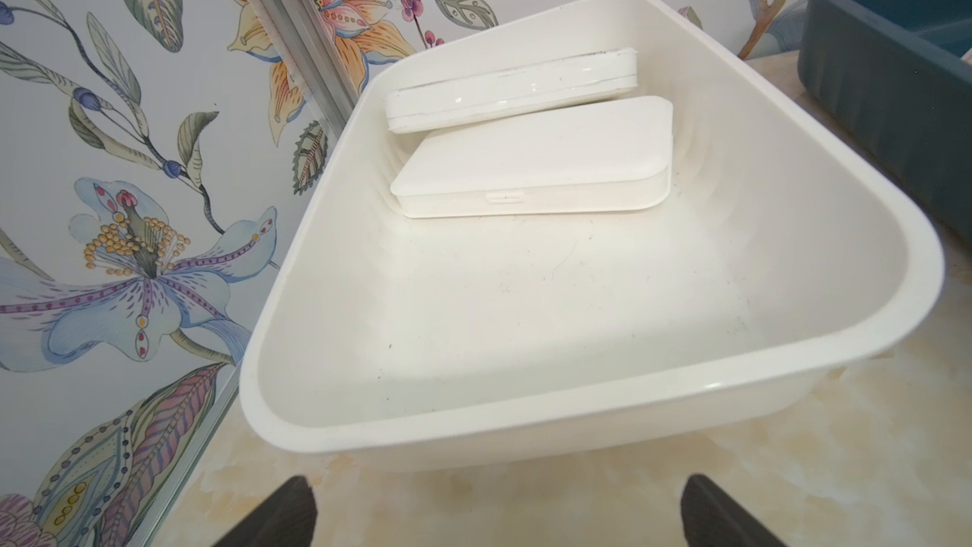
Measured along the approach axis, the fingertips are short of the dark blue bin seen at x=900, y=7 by 26.4 cm.
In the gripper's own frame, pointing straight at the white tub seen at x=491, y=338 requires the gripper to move down.
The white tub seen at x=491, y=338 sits 12.1 cm from the gripper's fingertips.
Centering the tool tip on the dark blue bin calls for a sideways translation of 28.7 cm to the right.
